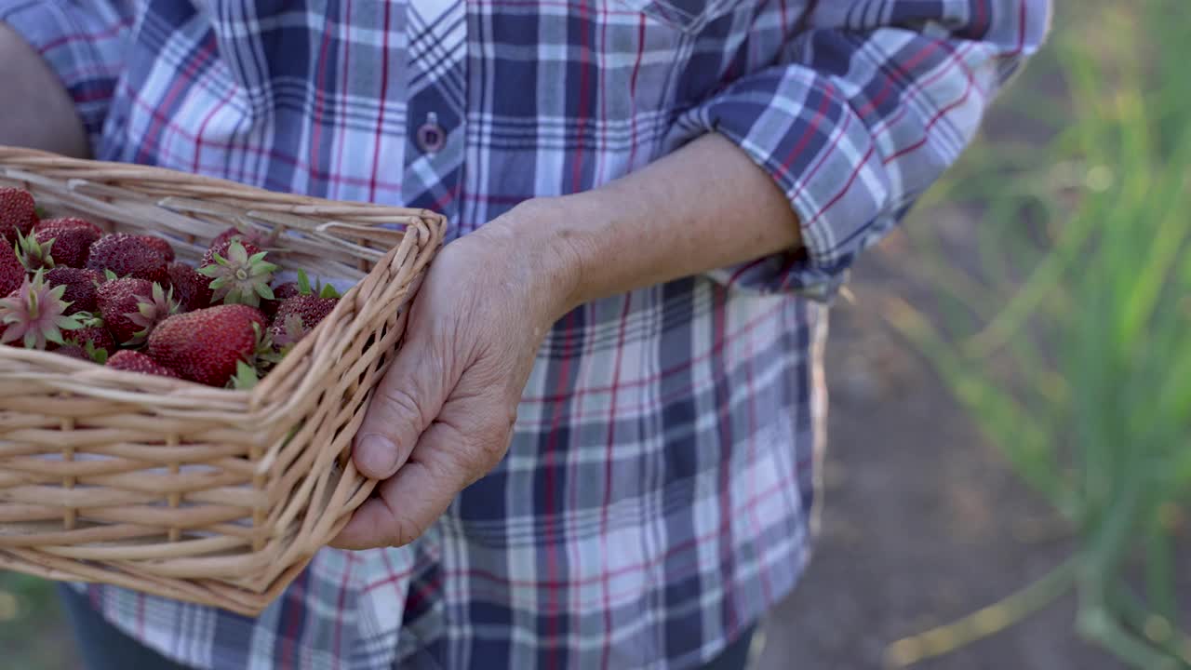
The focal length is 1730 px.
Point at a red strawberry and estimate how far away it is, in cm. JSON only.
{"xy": [207, 342], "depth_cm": 61.6}
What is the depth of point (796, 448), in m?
0.847
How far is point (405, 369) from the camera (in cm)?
63.6
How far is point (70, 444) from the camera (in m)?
0.579
